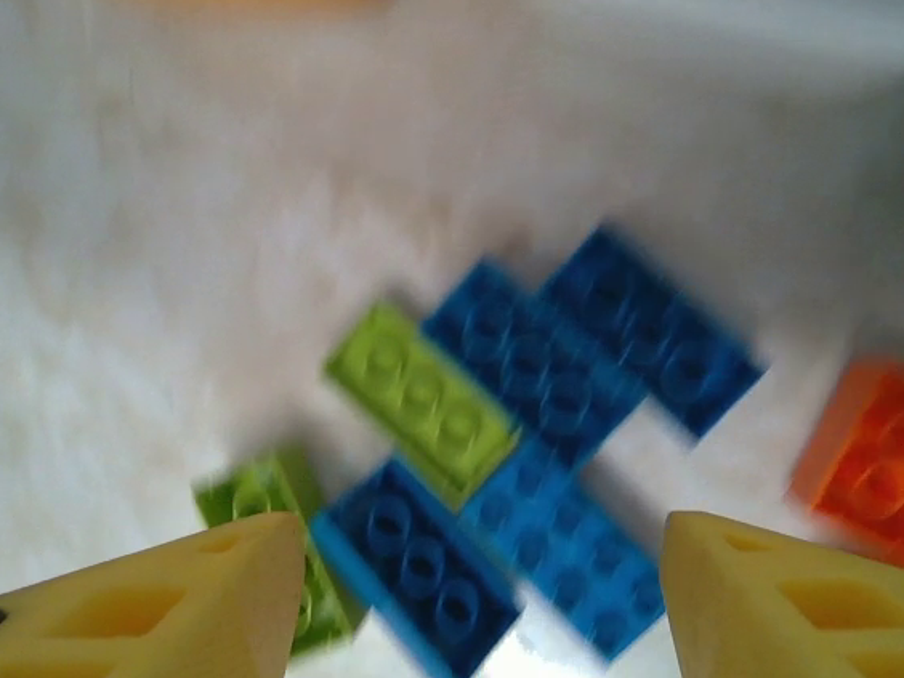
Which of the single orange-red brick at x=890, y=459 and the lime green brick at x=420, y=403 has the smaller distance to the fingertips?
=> lime green brick
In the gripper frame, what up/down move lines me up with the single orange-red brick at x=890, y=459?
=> down by 4.2 cm
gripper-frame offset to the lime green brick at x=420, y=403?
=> left by 1.9 cm / down by 4.4 cm / forward by 10.1 cm
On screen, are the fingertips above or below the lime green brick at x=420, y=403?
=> below
